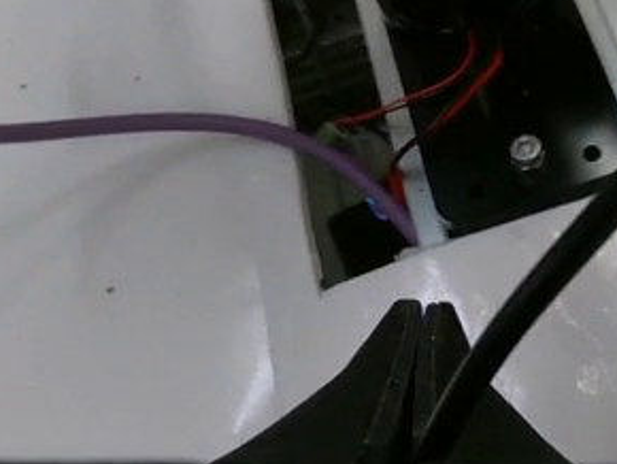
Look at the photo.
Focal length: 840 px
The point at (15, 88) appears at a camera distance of 37.7cm.
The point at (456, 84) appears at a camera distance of 29.6cm.
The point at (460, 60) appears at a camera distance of 29.9cm.
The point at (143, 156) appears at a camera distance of 33.7cm.
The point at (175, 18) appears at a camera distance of 36.2cm.
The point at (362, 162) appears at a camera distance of 29.9cm.
